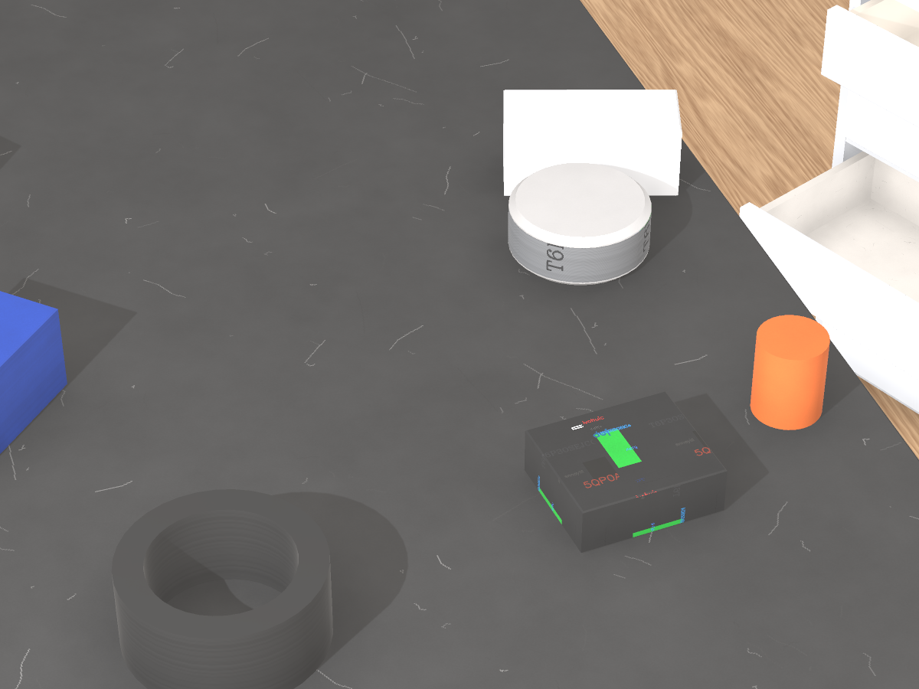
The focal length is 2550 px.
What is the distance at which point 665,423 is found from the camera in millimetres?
1359

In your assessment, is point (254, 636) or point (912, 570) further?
point (912, 570)

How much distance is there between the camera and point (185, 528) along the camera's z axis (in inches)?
50.28

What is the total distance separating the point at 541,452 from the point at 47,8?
0.598m

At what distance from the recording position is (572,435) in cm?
135.1

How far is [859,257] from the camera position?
2322 millimetres

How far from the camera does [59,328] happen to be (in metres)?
1.405

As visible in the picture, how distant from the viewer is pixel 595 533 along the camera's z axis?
4.320ft

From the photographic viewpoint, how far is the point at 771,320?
1.396m

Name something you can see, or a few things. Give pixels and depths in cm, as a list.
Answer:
- block [594, 134]: 154.6 cm
- cylinder [789, 372]: 137.5 cm

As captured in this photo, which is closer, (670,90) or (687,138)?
(670,90)

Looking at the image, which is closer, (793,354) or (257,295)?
(793,354)

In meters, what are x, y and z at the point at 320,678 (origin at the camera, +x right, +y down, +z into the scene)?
(-0.068, 0.164, 1.252)

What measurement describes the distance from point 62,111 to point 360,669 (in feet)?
1.785

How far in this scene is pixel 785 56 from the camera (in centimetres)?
293.5

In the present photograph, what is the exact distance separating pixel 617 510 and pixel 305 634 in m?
0.184

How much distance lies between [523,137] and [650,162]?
80 mm

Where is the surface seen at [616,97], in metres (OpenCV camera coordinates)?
(0.097, -0.152, 1.573)
